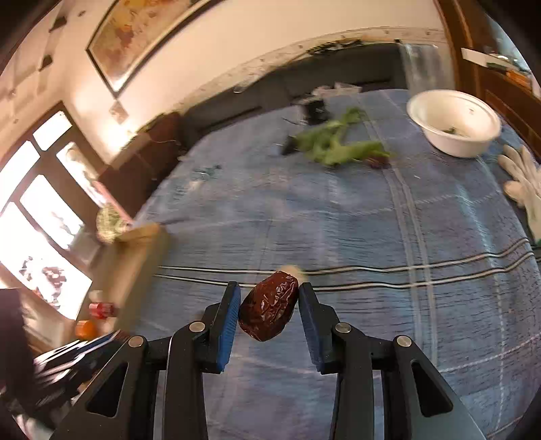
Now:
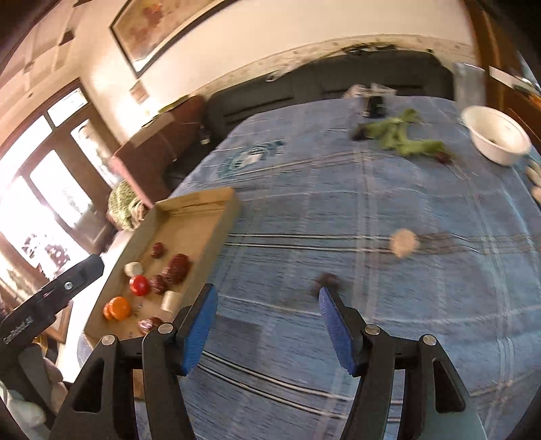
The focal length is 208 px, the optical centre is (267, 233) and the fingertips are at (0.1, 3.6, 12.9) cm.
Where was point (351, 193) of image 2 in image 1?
[256, 221]
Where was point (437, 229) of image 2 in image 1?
[337, 261]
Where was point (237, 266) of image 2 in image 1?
[156, 296]
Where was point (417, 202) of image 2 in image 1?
[319, 228]
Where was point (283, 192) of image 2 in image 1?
[203, 223]
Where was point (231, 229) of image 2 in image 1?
[159, 262]
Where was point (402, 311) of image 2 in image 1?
[269, 355]
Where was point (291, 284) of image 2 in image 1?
[186, 315]
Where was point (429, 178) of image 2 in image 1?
[351, 192]
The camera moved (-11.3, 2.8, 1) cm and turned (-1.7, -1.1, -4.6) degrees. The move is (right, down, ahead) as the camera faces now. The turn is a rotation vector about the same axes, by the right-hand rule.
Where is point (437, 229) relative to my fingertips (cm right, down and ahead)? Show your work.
Same point in image 1: (337, 261)
Lens distortion: too large to triangulate
Estimated depth ≈ 16.3 cm
Right of the camera ≈ 17.7 cm
Down from the camera ≈ -0.4 cm
From the fingertips = (right, down, depth) - fingertips = (17.7, -0.4, 16.3) - (0.1, 3.6, 12.9) = (17.6, -4.0, 3.4) cm
Between the fingers? no
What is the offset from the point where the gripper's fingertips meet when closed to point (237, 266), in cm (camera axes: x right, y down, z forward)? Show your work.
Same point in image 1: (156, 296)
Lens distortion: too large to triangulate
Estimated depth ≈ 24.1 cm
Right of the camera = (x - centre x) × depth / focal length = (237 - 267) × 24.1 / 208 = -3.5 cm
Down from the camera = (y - centre y) × depth / focal length = (266 - 233) × 24.1 / 208 = 3.8 cm
From the fingertips = (right, down, depth) - fingertips = (-3.5, 3.8, 24.1) - (0.1, 3.6, 12.9) = (-3.6, 0.2, 11.2) cm
Between the fingers? no
